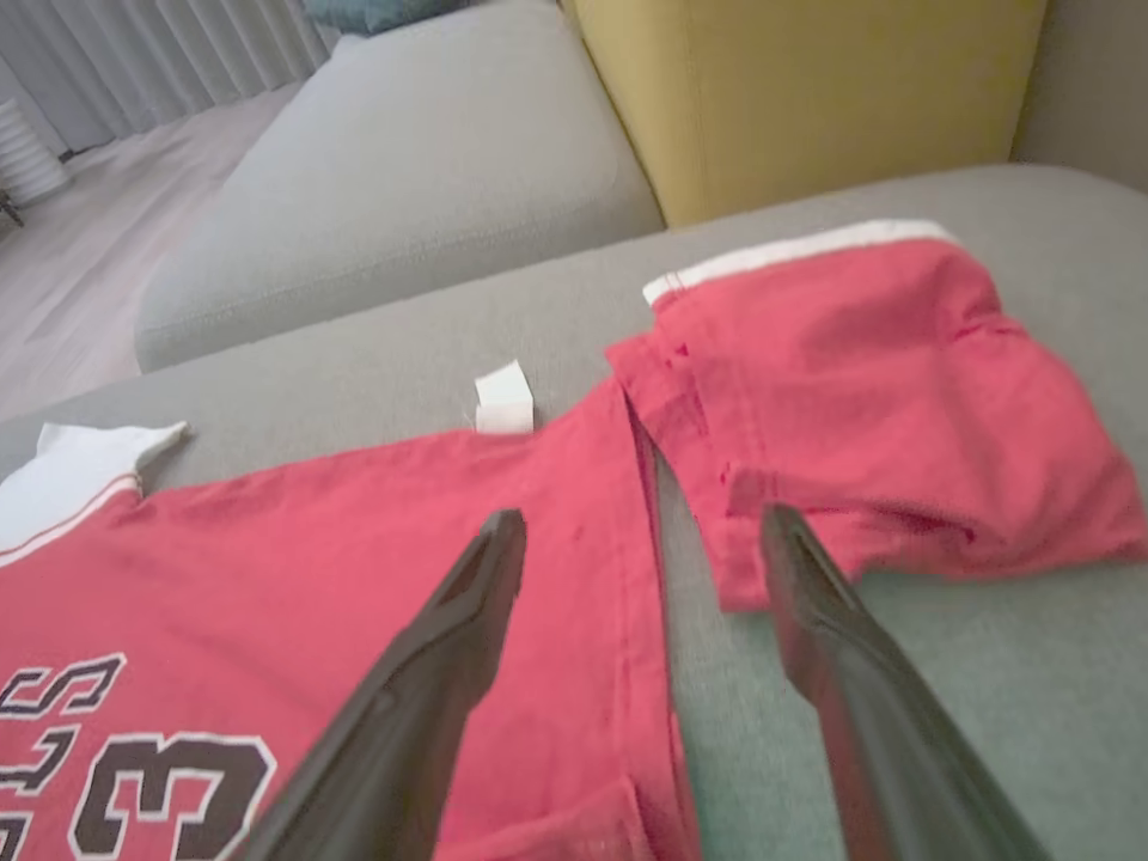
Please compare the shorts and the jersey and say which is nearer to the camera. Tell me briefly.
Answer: Closer: the shorts
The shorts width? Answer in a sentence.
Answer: I'd say 15.5 cm.
